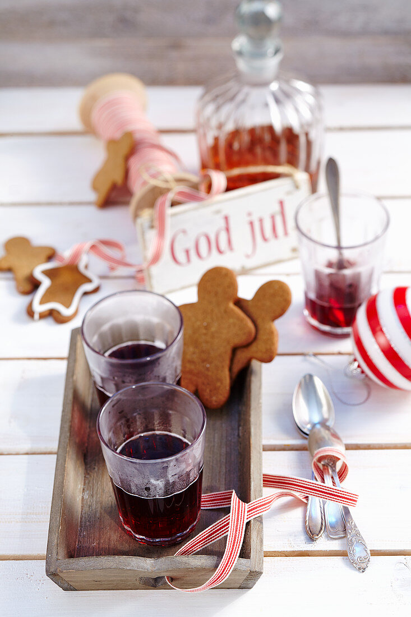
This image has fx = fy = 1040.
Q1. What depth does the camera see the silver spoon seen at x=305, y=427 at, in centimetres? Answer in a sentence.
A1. Relative to the camera, the silver spoon seen at x=305, y=427 sits at a depth of 79.8 centimetres.

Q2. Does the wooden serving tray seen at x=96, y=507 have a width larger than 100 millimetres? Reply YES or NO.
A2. YES

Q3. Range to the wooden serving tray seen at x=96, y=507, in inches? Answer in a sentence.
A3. The depth of the wooden serving tray seen at x=96, y=507 is 29.4 inches.

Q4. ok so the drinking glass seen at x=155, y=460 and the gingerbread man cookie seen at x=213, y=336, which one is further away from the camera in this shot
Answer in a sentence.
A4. For the drinking glass seen at x=155, y=460 versus the gingerbread man cookie seen at x=213, y=336, the deeper object is the gingerbread man cookie.

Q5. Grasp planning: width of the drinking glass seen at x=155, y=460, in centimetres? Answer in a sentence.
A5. In reality, the drinking glass seen at x=155, y=460 is 6.7 centimetres wide.

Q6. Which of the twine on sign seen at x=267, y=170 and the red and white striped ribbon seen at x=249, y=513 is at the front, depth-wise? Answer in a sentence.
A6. Of the twine on sign seen at x=267, y=170 and the red and white striped ribbon seen at x=249, y=513, nearest the camera position is the red and white striped ribbon.

